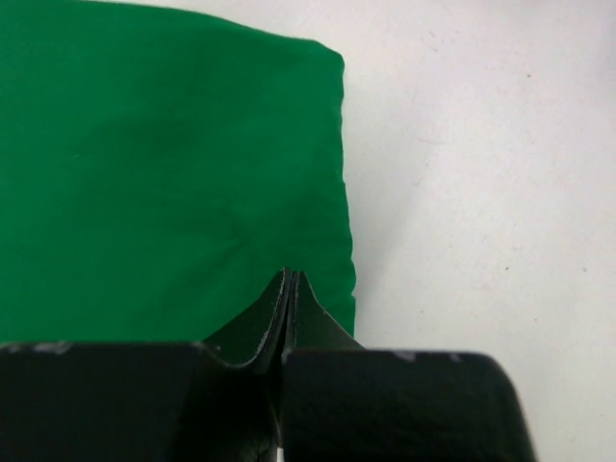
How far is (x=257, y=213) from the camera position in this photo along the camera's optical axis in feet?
0.719

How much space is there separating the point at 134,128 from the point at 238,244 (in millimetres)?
84

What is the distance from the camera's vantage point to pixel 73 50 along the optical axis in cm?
19.8

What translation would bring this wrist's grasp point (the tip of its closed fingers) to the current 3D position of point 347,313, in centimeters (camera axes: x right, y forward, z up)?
(3.1, 7.7, -3.0)

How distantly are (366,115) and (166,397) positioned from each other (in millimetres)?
263

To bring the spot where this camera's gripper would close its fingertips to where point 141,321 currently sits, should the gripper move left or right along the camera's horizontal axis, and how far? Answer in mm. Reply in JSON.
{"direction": "left", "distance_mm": 80}

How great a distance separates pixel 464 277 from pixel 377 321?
7.1 centimetres

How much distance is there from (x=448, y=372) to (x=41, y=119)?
0.761 feet

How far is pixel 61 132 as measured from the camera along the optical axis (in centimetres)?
19.5

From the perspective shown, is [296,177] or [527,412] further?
[527,412]

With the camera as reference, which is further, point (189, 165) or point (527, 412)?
point (527, 412)

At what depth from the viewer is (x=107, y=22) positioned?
0.201 meters

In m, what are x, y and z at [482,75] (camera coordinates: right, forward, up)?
(0.139, 0.294, 0.124)

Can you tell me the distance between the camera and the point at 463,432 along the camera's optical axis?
2.9 centimetres

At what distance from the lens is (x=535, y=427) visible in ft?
0.832

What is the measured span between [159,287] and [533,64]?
331mm

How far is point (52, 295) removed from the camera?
0.624 feet

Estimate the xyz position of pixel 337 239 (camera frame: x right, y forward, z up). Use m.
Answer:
(0.019, 0.233, -0.004)

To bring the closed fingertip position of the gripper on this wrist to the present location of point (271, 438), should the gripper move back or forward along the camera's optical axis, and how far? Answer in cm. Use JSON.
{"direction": "back", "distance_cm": 8.2}

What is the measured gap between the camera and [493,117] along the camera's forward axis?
289 millimetres

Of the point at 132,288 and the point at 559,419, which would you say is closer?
the point at 132,288

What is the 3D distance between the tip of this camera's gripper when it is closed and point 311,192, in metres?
0.092

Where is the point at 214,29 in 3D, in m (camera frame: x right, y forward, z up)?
(-0.053, 0.215, 0.117)

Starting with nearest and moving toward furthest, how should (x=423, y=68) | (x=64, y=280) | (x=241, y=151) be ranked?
(x=64, y=280) < (x=241, y=151) < (x=423, y=68)

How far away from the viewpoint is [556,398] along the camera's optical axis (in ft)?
0.853

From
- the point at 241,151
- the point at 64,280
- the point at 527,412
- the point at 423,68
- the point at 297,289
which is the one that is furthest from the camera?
the point at 423,68
